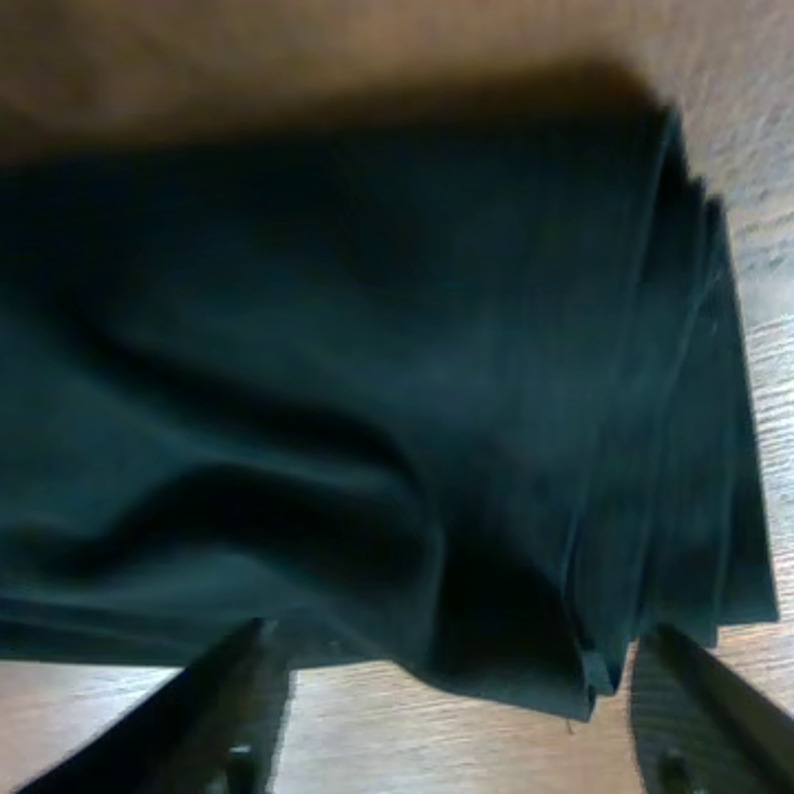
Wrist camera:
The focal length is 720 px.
Query: For the black fabric near 314,382, what's the left/right correction for the gripper? [inches]
Result: 1.2 left
Query: Suppose you drive the end effector forward by 7 inches. Would you still come up short of the black fabric near 314,382?
Result: no
